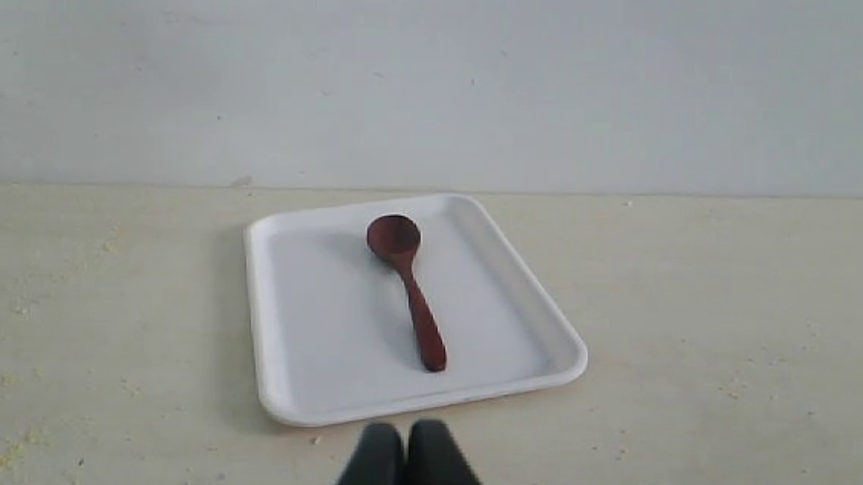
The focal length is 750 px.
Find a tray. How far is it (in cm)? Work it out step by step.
Pixel: (323, 323)
Endpoints: (251, 326), (541, 285)
Size in the image = sqrt((541 - 251)**2 + (326 - 285)**2) = 293 px
Real size ~ 19.8 cm
Depth = focal length * real size / size in the image = 750 * 19.8 / 293 = 50.7 cm
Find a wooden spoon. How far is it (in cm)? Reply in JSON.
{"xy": [410, 285], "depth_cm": 52.8}
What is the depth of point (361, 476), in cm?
9.6
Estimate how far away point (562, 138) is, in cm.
64.3
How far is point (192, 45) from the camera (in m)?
0.620
